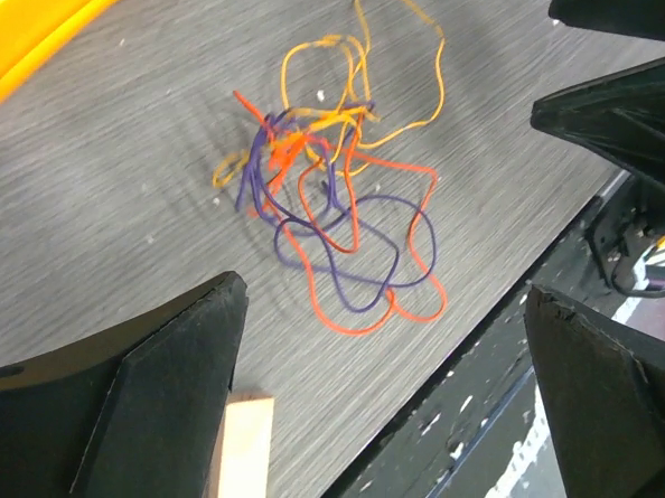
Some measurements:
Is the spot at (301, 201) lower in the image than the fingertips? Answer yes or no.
no
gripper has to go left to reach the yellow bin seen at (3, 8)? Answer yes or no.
yes
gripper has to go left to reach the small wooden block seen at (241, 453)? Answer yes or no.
yes
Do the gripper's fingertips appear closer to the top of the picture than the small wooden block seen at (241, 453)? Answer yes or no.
yes
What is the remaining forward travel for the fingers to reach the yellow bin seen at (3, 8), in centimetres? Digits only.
6.9
